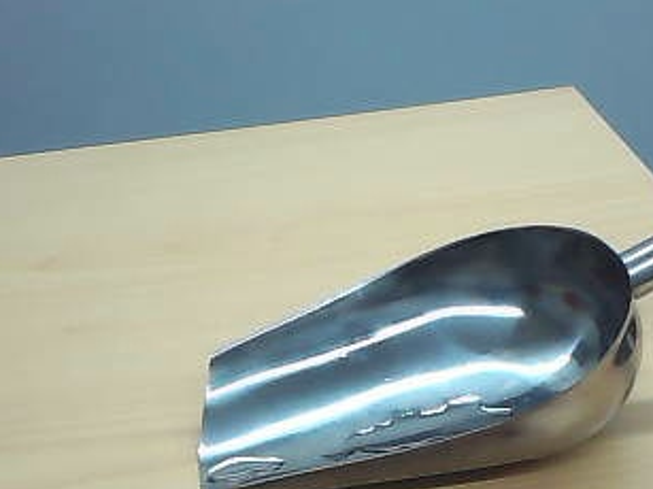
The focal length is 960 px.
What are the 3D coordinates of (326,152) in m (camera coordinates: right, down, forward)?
(0.000, -0.060, 0.642)

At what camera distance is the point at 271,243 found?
1.728 ft

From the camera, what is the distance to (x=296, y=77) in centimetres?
176.3

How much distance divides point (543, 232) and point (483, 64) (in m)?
1.459

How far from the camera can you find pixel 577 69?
1803mm

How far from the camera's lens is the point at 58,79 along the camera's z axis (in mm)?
1744

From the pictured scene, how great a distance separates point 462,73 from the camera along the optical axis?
178.2 cm

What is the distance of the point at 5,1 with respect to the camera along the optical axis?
1.683m

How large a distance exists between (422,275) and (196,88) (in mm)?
1426

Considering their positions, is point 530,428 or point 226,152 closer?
point 530,428

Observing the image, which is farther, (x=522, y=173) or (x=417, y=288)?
(x=522, y=173)

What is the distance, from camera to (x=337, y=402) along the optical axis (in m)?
0.356

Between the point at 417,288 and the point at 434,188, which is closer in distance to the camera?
the point at 417,288

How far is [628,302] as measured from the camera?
1.040ft

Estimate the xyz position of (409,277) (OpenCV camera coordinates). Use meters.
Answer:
(0.033, 0.013, 0.389)

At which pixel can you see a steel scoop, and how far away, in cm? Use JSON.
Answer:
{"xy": [434, 358], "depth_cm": 36.3}

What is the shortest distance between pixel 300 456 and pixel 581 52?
159.1 centimetres

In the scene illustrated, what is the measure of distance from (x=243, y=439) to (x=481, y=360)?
0.303 ft
